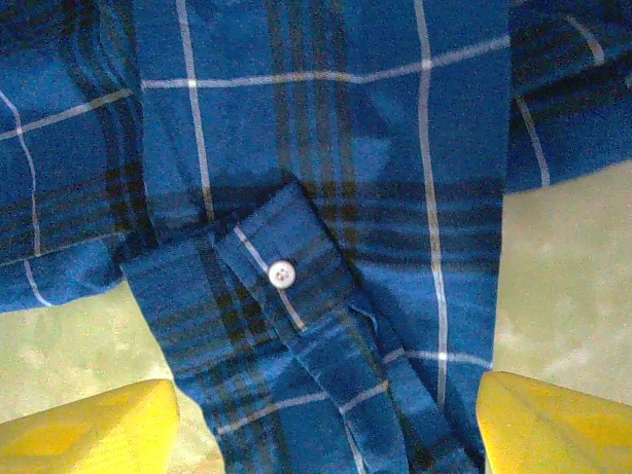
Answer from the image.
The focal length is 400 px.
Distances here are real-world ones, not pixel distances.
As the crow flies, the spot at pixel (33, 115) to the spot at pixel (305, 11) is 15.4 cm.
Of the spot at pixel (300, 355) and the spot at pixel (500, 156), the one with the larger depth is the spot at pixel (300, 355).
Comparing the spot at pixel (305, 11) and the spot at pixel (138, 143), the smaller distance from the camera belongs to the spot at pixel (305, 11).
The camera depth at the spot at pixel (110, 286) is 21.1 cm.
